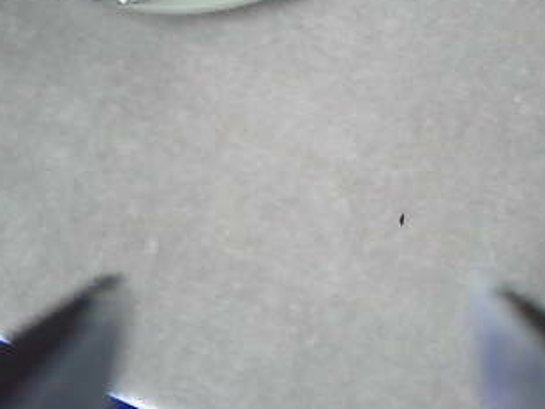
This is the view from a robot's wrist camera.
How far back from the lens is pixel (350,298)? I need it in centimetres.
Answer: 39
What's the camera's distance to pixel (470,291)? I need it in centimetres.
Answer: 39
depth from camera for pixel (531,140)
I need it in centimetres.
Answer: 40
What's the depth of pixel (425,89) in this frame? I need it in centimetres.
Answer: 41
